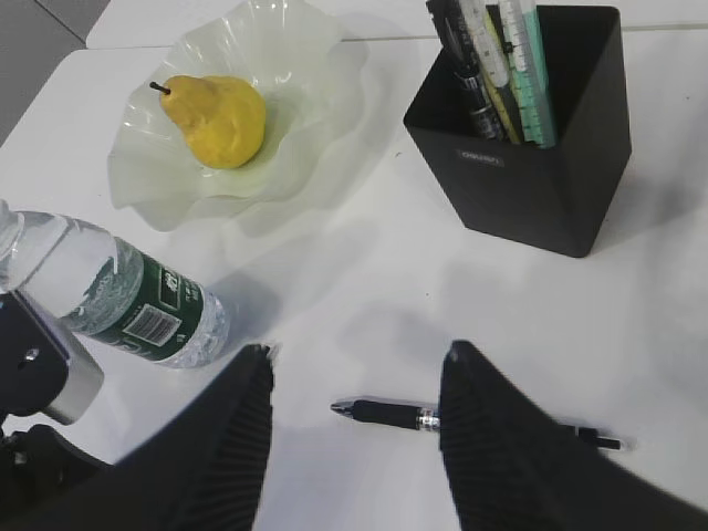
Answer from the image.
As seen in the photo, which lies farther from the camera: the yellow pear or the black pen holder? yellow pear
What is the Euclidean distance between the ruler located at [529, 68] and the black pen holder located at [542, 176], in cm? 6.0
how wide would u say the yellow pear is
Use cm. 7.0
